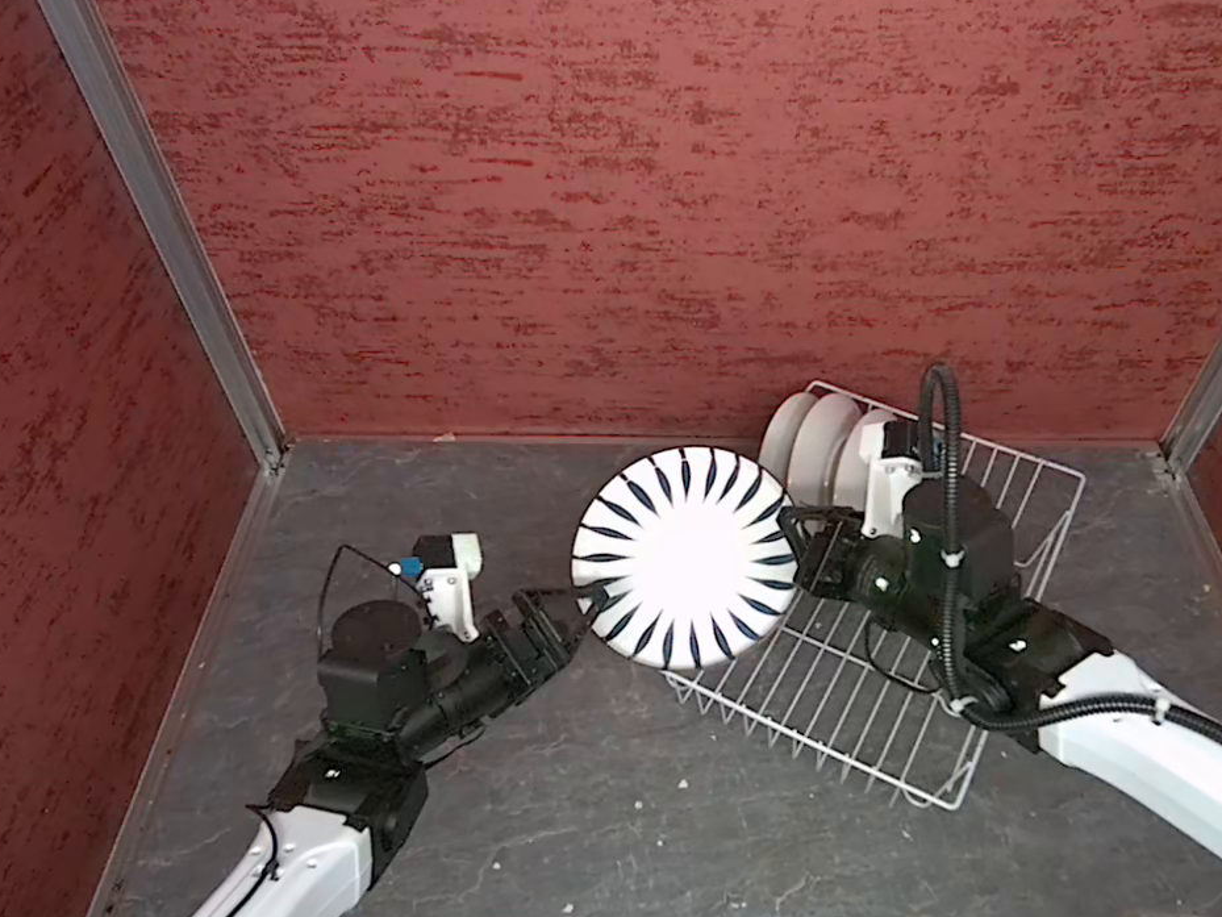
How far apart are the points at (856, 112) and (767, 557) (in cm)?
45.9
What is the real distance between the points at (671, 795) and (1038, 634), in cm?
44.3
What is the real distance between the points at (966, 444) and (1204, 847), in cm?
64.9
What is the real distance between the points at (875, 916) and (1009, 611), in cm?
37.4
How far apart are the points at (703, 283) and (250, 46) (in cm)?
50.0
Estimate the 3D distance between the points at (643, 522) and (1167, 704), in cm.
45.0
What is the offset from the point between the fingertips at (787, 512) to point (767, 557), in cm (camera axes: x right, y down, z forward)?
-1.7, 3.8, 0.0
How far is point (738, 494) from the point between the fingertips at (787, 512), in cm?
4.9
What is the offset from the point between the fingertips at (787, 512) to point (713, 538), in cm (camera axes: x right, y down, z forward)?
-6.2, 2.2, 2.2
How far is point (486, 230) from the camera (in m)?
1.040
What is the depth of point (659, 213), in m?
1.018
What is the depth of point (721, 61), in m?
0.893
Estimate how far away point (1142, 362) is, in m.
1.198
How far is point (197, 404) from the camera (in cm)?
111.7
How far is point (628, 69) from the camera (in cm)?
89.9
